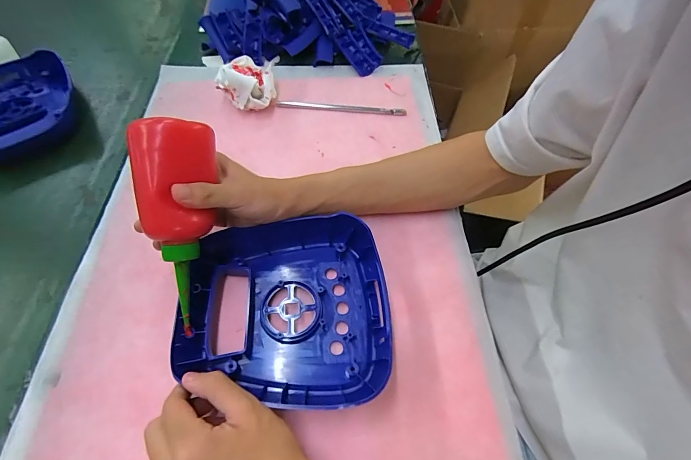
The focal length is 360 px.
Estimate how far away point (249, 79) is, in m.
0.454
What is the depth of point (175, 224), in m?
0.266
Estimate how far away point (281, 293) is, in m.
0.307
